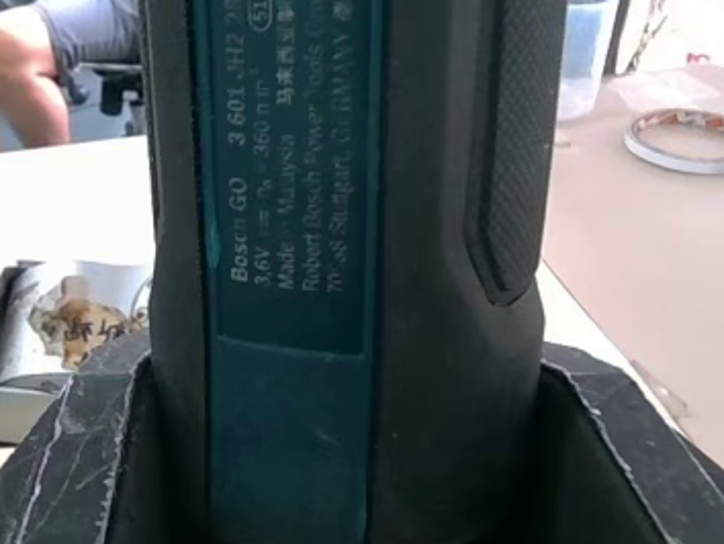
Distance of the spot at (x=561, y=520) from the lens in millimetres? Answer: 76 mm
Distance of the spot at (x=199, y=170) from the lens in millimetres? Answer: 64 mm
Distance of the spot at (x=579, y=455) from the lens in millimetres? Answer: 73 mm
Distance of the spot at (x=19, y=31) from the lens in millimetres? Answer: 1408 mm
Distance of the spot at (x=465, y=209) from the lens in millimetres? Answer: 64 mm
Distance of the spot at (x=58, y=76) from the lens in millimetres? Answer: 1489 mm
need distance the spot at (x=199, y=170) to the spot at (x=518, y=70)
(Unit: millimetres) Answer: 26 mm
Estimate depth: the spot at (x=518, y=70). (Unit: millimetres) Answer: 63 mm
